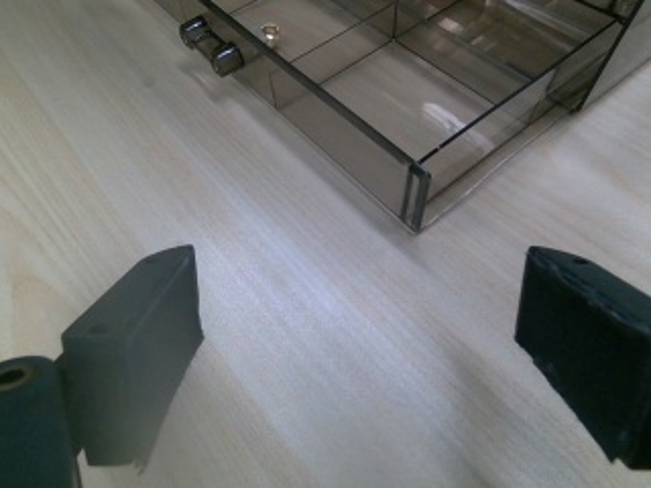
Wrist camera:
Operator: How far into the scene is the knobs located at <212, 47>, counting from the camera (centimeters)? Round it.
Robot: ~18 cm
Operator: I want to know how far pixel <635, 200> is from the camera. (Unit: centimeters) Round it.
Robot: ~15 cm
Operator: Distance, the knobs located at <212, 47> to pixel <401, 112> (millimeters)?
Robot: ~81 mm
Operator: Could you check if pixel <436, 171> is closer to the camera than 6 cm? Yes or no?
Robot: No
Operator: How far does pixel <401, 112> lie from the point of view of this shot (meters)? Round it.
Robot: ~0.18 m
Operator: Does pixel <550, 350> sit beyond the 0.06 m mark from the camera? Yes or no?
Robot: Yes
